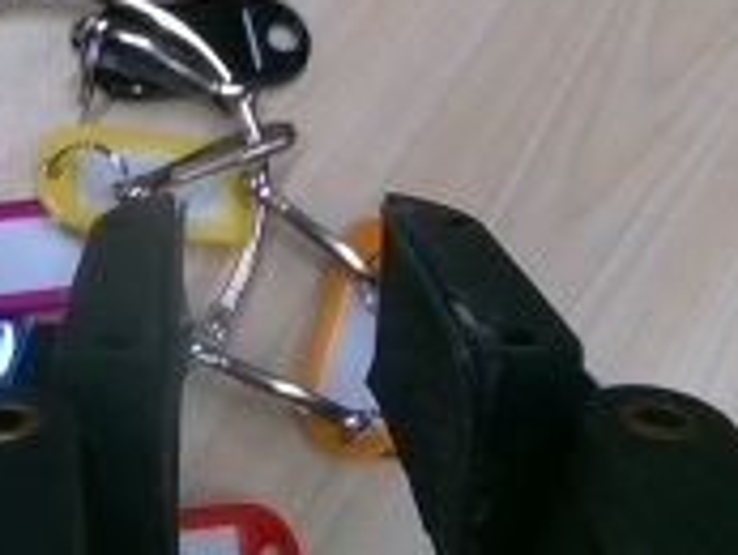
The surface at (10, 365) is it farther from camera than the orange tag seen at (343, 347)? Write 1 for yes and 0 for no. 0
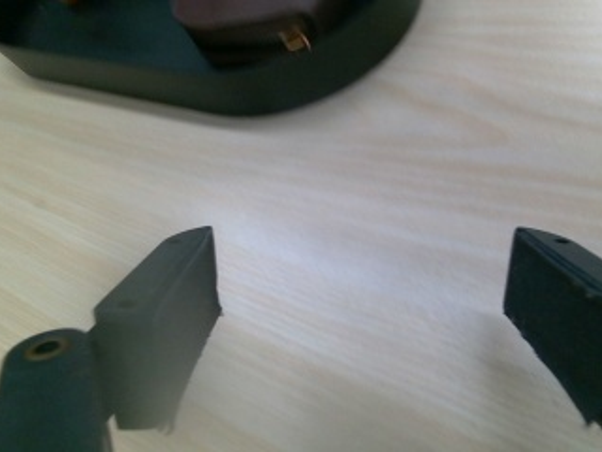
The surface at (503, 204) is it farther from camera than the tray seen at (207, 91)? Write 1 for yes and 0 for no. 0
